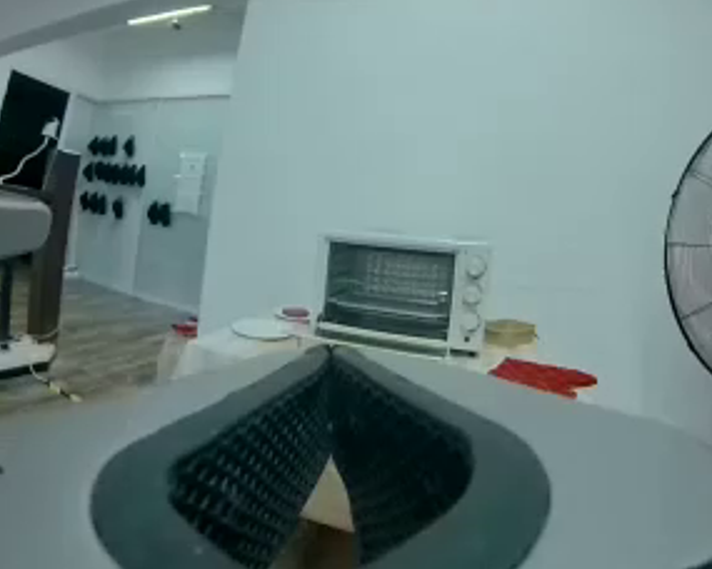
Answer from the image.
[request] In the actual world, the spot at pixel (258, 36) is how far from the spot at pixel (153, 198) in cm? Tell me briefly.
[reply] ~300 centimeters
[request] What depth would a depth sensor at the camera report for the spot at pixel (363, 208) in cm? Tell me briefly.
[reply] About 127 centimeters.
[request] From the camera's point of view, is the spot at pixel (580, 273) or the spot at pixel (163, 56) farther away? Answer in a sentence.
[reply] The spot at pixel (163, 56) lies farther out.
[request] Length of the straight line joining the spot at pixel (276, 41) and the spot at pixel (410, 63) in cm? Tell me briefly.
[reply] Looks like 58 centimeters.
